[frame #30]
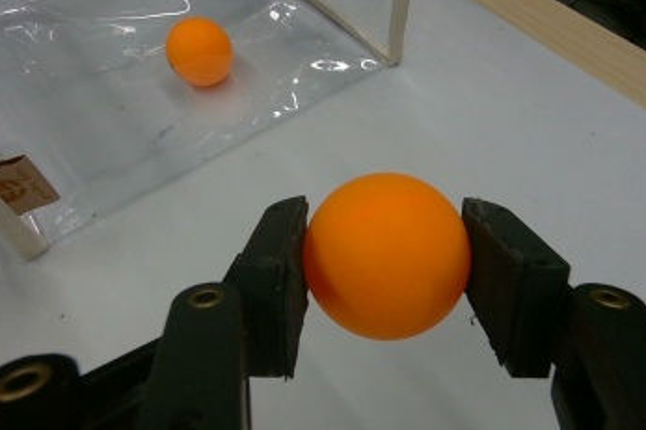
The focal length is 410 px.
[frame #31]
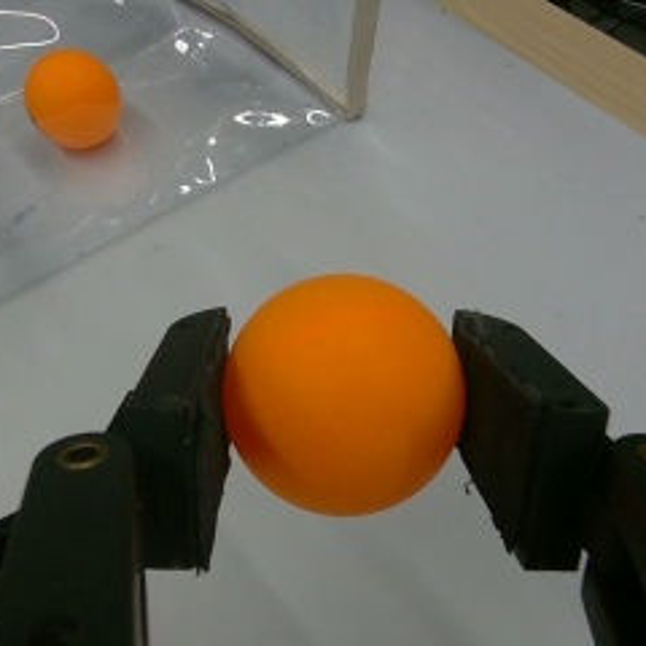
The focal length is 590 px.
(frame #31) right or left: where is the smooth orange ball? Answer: left
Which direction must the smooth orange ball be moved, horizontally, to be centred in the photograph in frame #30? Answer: right
